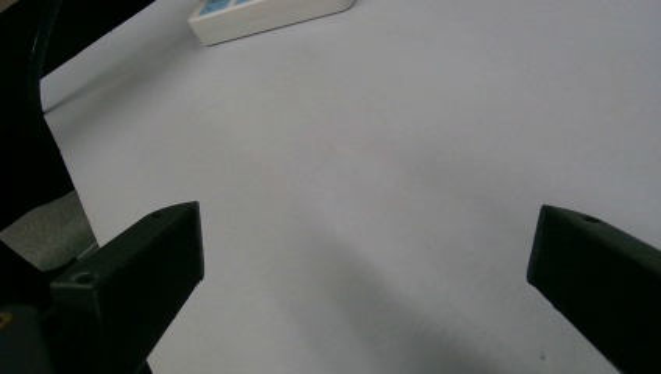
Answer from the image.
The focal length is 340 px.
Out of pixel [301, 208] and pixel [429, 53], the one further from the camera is pixel [429, 53].
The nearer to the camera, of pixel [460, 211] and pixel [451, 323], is pixel [451, 323].
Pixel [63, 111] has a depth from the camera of thirty-nine centimetres.
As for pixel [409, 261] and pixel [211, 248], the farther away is pixel [211, 248].
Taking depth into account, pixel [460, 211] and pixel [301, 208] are eight centimetres apart.
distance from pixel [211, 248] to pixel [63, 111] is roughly thirty-three centimetres
